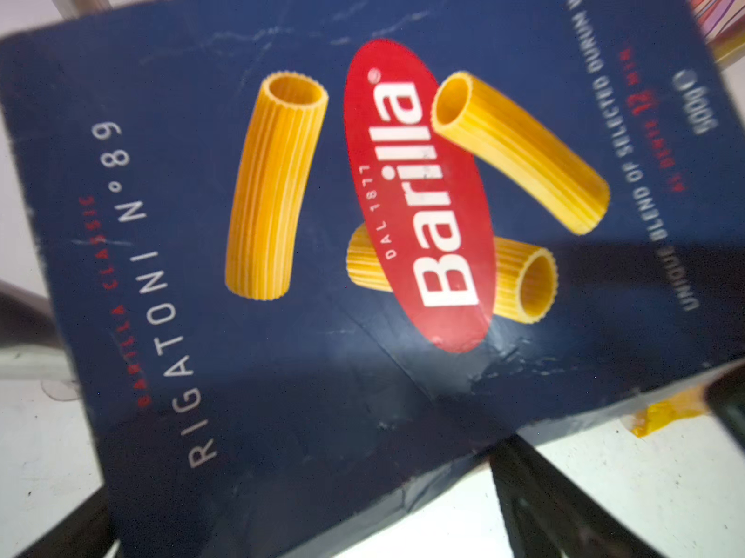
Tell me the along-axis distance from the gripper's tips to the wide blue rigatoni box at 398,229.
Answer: 1.8 centimetres.
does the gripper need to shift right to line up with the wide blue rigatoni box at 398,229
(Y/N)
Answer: Y.
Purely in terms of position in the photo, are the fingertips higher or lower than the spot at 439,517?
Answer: Higher.
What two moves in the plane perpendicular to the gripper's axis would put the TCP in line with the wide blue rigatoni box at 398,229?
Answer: Right by 1.8 centimetres; up by 6.0 centimetres.
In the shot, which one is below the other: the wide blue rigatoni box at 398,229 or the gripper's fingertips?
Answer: The gripper's fingertips.
